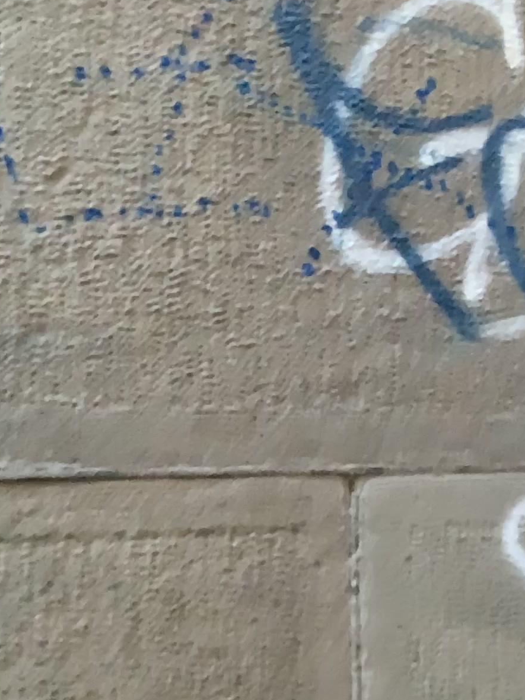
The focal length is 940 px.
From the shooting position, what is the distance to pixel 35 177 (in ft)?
3.50

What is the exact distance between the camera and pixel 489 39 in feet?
4.01

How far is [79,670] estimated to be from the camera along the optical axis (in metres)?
1.04

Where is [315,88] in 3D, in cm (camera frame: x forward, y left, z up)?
(116, -6, 32)

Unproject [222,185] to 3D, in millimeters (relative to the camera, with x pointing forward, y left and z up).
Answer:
(1121, 48, 195)

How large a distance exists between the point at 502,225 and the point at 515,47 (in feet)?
0.77

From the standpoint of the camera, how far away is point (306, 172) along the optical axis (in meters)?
1.15

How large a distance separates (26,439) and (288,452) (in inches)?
12.1

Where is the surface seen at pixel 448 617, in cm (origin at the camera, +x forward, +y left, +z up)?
(116, -23, -33)

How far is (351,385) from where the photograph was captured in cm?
115

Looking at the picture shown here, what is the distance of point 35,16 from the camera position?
1076 millimetres

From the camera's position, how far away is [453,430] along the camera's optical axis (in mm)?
1181

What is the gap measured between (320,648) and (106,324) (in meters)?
0.46

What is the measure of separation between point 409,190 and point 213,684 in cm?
64

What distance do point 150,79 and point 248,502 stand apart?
0.51 metres

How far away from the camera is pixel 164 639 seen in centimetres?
106

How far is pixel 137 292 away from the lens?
3.56 ft

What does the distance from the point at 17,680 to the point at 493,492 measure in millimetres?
615
